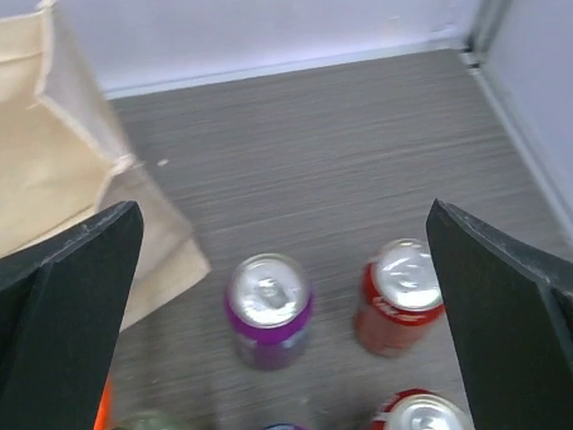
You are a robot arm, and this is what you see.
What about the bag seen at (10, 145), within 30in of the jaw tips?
Yep
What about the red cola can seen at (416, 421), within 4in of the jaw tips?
Nope
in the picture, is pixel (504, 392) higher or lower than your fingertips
Lower
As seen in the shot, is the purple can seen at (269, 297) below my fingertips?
Yep
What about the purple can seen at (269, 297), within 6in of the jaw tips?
Nope
